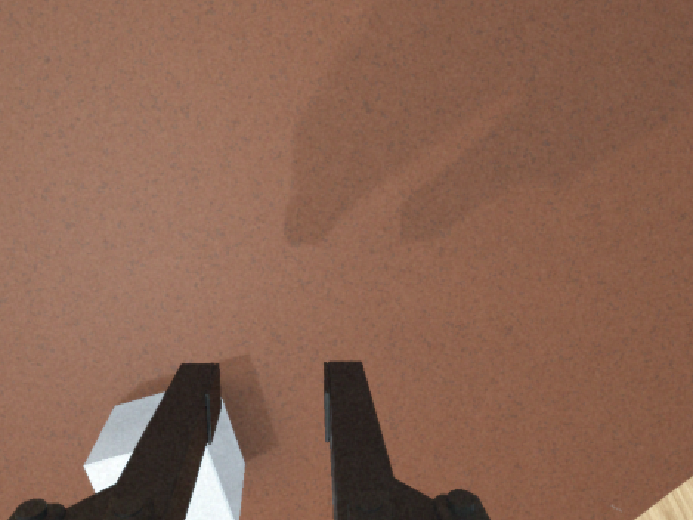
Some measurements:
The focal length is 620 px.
distance from camera to the spot at pixel 228,449:
224mm
nearer item, the spot at pixel 665,435 vs the spot at pixel 281,265:
the spot at pixel 281,265
more remote of the spot at pixel 121,2 and the spot at pixel 42,461:
the spot at pixel 42,461
